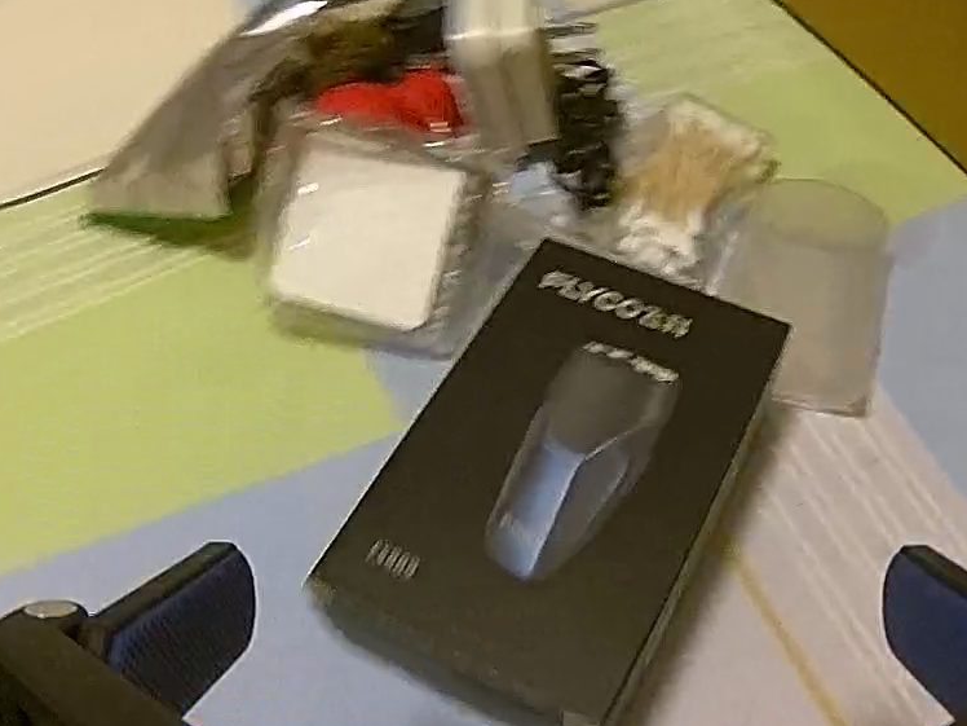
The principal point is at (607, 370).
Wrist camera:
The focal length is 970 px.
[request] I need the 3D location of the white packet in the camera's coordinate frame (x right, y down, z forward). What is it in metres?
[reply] (-0.066, -0.022, 0.306)
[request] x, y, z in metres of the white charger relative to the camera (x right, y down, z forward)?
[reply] (-0.024, -0.094, 0.329)
